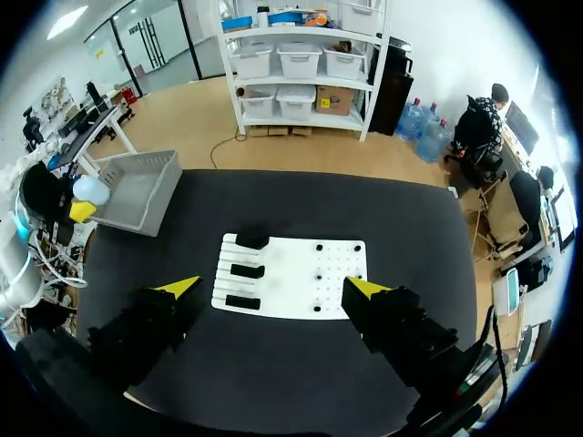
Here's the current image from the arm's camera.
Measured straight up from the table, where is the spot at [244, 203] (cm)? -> It's 0.0cm up.
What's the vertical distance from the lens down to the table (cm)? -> The camera is at 36.9cm.
